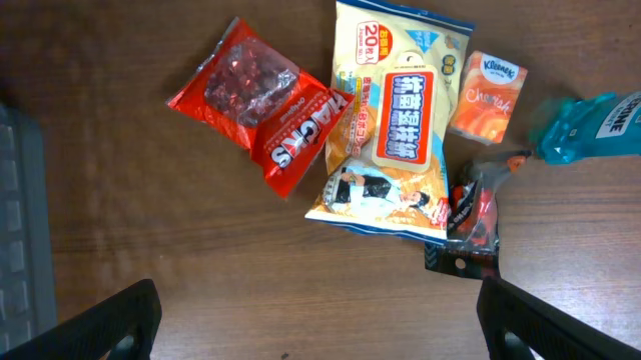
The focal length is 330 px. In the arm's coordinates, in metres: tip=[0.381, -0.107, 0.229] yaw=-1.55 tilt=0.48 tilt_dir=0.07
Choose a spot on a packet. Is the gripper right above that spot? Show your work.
Packet: at (250, 94)
Spot straight below the gripper: (325, 223)
Gap right in the picture ~ -0.071 m
Gap up in the picture ~ 0.117 m
Picture right, in the arm's axes = (cos(yaw), sin(yaw)) = (cos(-1.55), sin(-1.55)) = (0.021, -1.000)
Picture up, in the arm's axes = (-sin(yaw), cos(yaw)) = (1.000, 0.021)
Move = gap right * picture right + gap up * picture up = -0.071 * (0.021, -1.000) + 0.117 * (1.000, 0.021) = (0.116, 0.073) m
New position = tip + move = (0.381, -0.107) + (0.116, 0.073) = (0.497, -0.034) m
Length of the move = sqrt(0.116**2 + 0.073**2) = 0.137 m
Lined up (within 0.02 m)? 0.137 >= 0.02, so no
